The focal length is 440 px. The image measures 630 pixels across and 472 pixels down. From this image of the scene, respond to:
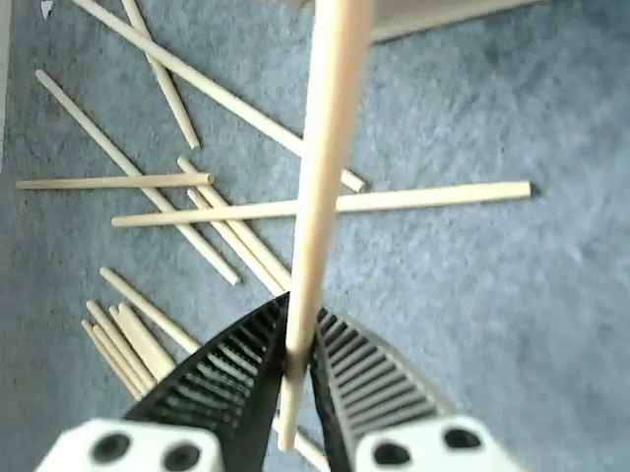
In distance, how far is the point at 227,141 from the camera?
0.622 ft

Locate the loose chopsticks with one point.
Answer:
(324, 203)

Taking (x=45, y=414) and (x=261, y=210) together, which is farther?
(x=45, y=414)

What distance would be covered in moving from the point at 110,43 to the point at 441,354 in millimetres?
212

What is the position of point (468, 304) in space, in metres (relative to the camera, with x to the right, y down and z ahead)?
(0.049, 0.022, 0.144)

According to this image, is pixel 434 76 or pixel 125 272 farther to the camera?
pixel 125 272

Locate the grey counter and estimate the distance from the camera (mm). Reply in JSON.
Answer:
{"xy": [512, 286], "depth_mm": 136}

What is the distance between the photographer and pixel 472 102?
0.134 meters

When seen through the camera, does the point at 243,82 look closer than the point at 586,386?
No

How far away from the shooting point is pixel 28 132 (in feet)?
0.915

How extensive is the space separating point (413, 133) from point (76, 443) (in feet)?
0.399

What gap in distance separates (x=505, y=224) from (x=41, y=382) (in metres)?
0.328

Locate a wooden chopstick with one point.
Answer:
[323, 167]

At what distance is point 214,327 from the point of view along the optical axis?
210 mm

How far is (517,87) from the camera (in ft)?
0.416

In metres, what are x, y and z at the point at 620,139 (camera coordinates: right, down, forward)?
(0.079, -0.025, 0.115)

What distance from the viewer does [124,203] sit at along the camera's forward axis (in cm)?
23.4

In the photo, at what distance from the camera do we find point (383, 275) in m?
0.159

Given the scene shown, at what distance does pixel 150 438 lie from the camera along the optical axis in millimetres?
75

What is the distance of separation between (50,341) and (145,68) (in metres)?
0.199
